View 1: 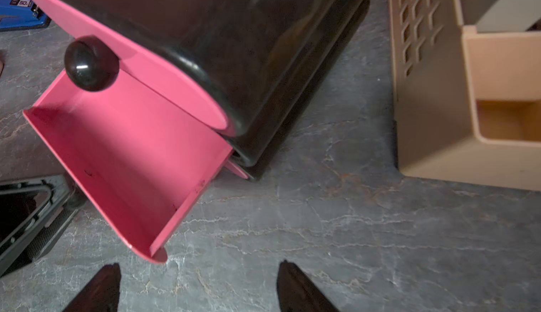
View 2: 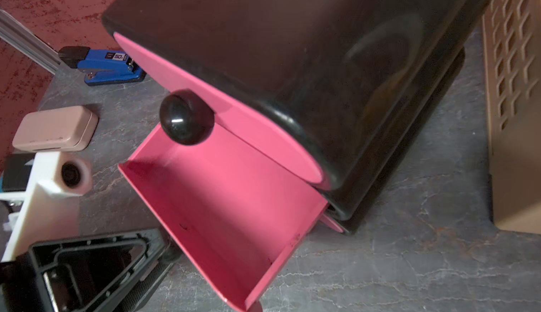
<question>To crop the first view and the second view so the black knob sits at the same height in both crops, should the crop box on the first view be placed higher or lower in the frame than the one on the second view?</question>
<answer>higher</answer>
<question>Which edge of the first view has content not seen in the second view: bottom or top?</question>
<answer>bottom</answer>
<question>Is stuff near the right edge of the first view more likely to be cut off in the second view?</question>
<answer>yes</answer>
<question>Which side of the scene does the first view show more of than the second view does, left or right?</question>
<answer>right</answer>
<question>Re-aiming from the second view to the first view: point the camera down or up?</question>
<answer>down</answer>
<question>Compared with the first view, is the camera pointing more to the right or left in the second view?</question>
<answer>left</answer>
